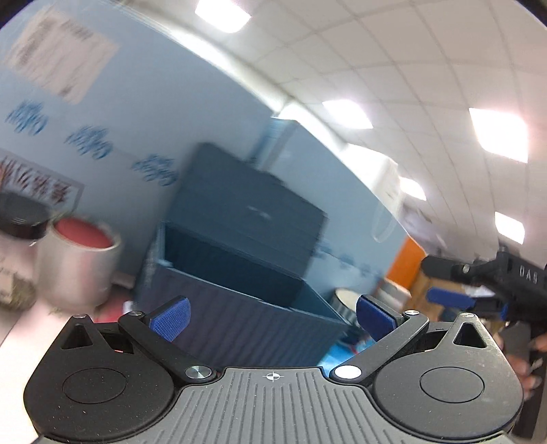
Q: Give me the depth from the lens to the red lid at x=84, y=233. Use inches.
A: approx. 7.8 inches
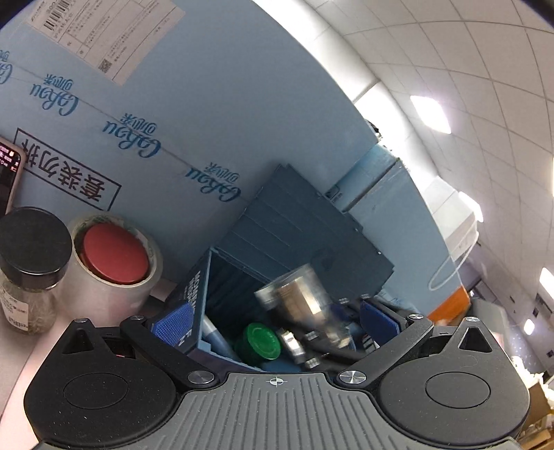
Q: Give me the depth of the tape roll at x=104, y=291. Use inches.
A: approx. 6.1 inches
